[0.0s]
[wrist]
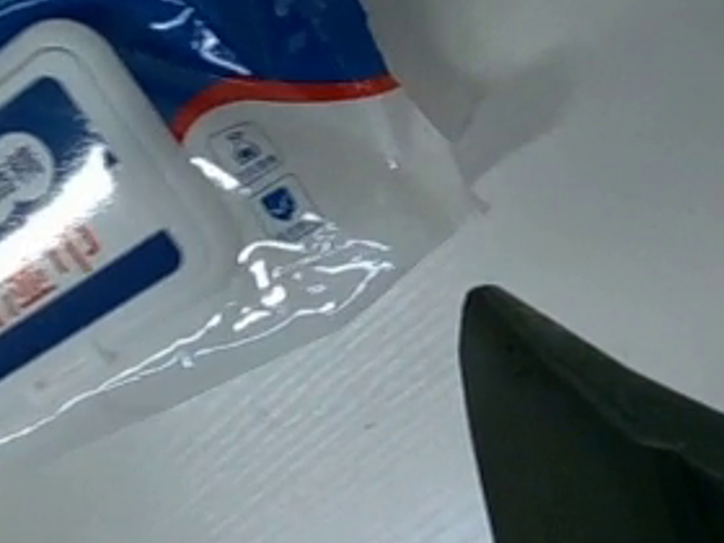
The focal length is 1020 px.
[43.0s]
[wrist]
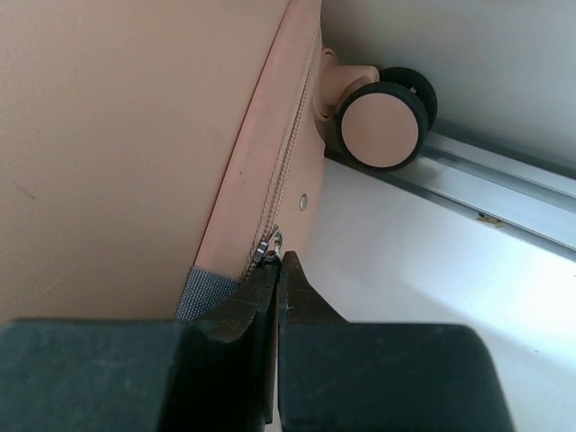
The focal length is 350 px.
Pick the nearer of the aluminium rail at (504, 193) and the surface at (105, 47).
the surface at (105, 47)
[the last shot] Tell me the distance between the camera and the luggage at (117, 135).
about 0.082 m
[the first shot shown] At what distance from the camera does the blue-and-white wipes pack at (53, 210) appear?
about 0.188 m
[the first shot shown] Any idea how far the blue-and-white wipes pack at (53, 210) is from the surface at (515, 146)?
about 0.096 m
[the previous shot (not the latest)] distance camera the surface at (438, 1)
about 0.208 m
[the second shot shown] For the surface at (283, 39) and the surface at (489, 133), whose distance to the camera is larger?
the surface at (489, 133)
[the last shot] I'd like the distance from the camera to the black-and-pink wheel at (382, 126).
about 0.192 m
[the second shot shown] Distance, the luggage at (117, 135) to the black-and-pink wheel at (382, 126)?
about 0.146 m
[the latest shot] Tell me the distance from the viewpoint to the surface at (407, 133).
about 0.188 m
